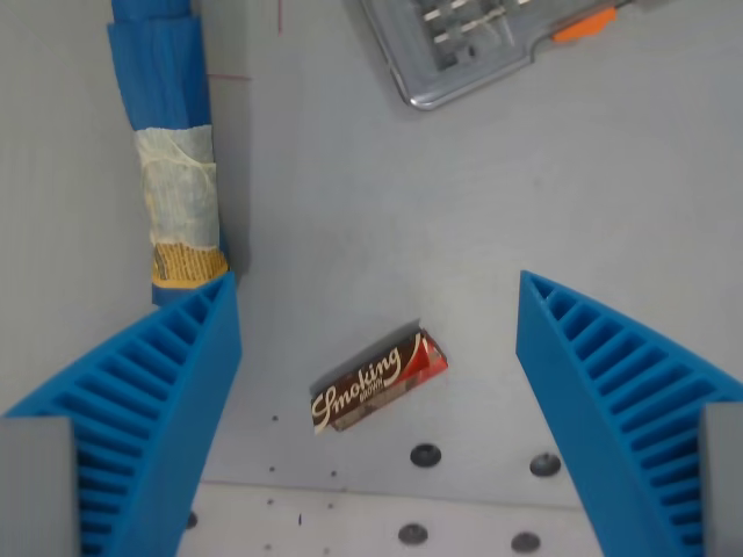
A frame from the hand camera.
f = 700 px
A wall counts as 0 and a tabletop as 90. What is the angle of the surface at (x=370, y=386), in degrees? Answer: 20
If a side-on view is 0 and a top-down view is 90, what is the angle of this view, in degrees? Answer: 65
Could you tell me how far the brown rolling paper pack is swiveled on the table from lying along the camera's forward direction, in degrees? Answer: 54
